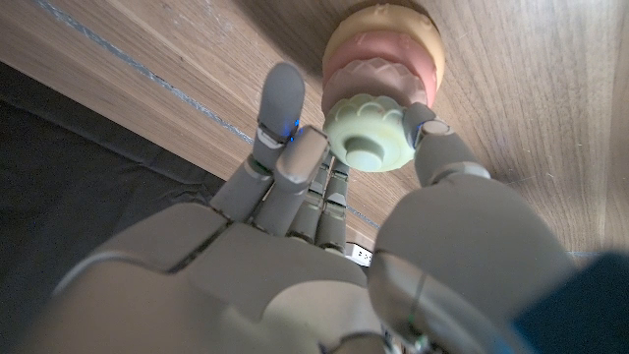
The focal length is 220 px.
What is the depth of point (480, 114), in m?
0.191
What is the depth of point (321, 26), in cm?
16.4
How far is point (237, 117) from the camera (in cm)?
30.2
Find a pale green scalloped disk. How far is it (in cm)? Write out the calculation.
Pixel: (364, 128)
Opposite edges: (358, 95), (376, 171)
Apparent span = √((376 − 358)² + (171 − 95)²) = 78 px
Physical span ≈ 4.4 cm
Distance = focal length × physical span / apparent span = 220 × 4.4 / 78 = 12.4 cm
